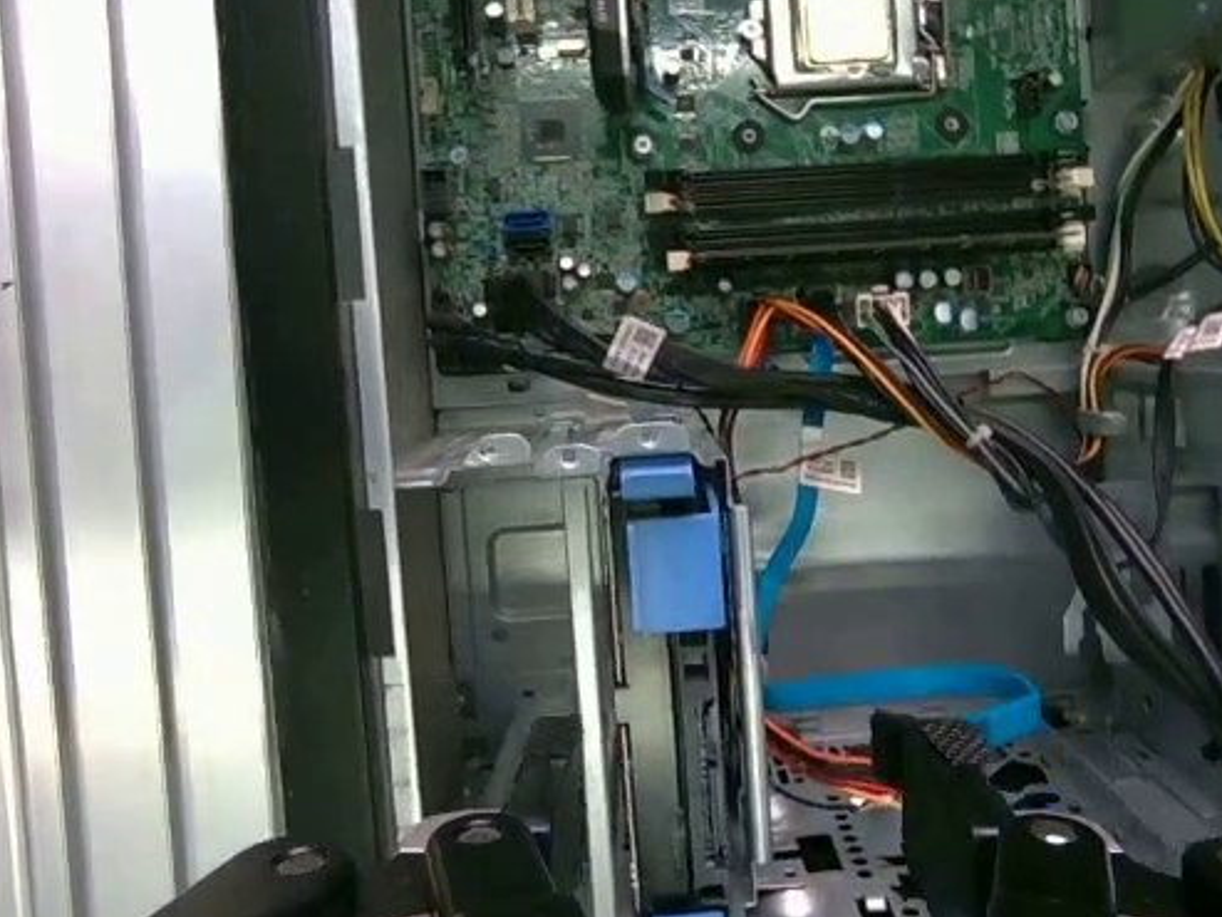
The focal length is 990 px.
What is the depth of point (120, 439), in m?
0.374
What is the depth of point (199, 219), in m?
0.373
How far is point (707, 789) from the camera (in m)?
0.232
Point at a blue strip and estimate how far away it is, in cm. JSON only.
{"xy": [1012, 719], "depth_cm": 21.1}
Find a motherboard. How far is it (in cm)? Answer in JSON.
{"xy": [747, 33], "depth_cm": 35.8}
